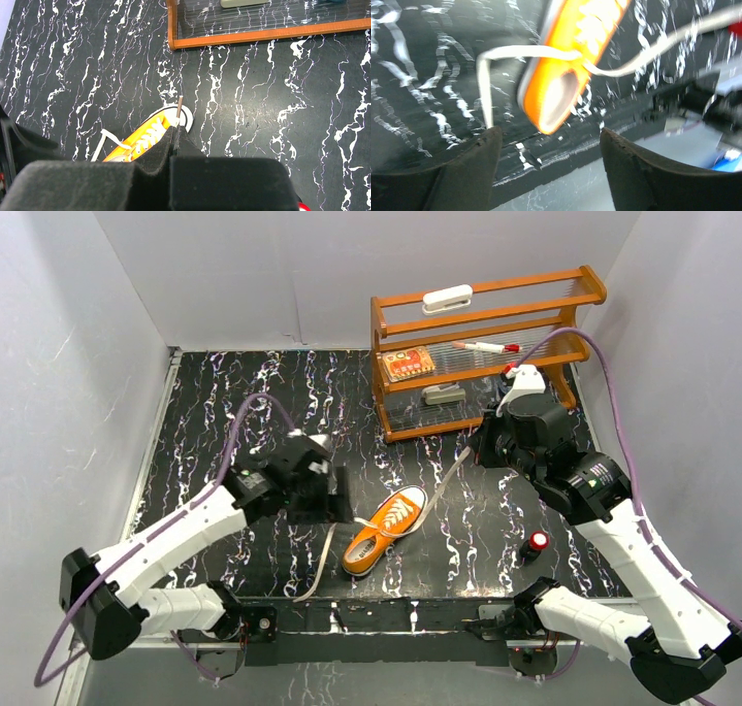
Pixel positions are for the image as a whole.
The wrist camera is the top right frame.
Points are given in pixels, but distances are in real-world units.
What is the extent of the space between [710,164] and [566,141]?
65.1cm

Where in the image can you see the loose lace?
(485, 83)

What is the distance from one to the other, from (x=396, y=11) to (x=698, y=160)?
32.52 inches

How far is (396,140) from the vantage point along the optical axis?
0.790ft

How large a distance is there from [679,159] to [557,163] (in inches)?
16.66

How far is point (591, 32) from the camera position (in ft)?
0.735

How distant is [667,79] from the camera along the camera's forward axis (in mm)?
394

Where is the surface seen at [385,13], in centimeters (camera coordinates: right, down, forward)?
(-16.8, -9.4, 18.7)

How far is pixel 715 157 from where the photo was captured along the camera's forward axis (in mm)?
671

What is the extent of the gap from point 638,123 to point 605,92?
13.3cm

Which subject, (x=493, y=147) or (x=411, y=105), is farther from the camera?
(x=411, y=105)

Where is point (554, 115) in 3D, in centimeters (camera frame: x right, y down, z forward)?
(0.1, 1.0, 24.7)

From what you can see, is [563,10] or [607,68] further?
[607,68]

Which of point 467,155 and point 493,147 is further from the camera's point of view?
point 493,147

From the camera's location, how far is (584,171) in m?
0.413

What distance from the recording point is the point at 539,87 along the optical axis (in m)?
0.232

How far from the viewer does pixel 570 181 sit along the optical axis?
41.0 centimetres

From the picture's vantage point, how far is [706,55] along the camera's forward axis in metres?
0.411

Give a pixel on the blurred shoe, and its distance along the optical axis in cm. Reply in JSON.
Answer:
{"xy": [568, 57], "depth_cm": 21.9}
